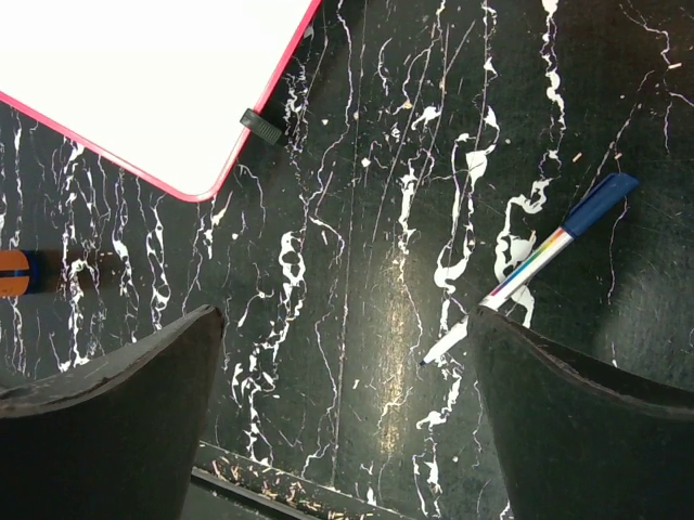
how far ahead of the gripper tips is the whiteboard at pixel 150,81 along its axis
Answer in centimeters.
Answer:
Something like 22 centimeters.
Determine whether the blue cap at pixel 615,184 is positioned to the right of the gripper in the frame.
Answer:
yes
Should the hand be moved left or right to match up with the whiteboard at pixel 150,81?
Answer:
left
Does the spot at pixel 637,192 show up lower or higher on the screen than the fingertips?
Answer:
The spot at pixel 637,192 is higher in the image.
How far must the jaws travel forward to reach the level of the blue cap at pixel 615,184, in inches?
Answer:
4 inches along the approach axis.
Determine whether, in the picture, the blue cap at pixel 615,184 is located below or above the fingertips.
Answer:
The blue cap at pixel 615,184 appears above the fingertips in the picture.
